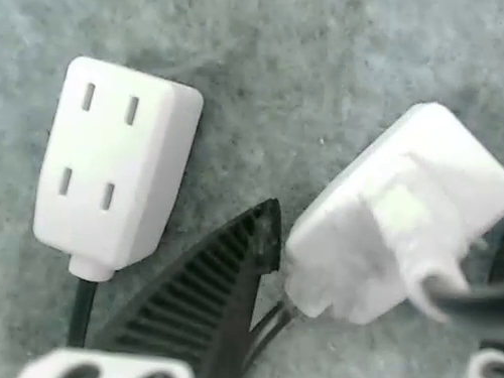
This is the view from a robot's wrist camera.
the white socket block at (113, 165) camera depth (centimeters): 11.0
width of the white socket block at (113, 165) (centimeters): 3.4
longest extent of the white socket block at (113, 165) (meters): 0.057
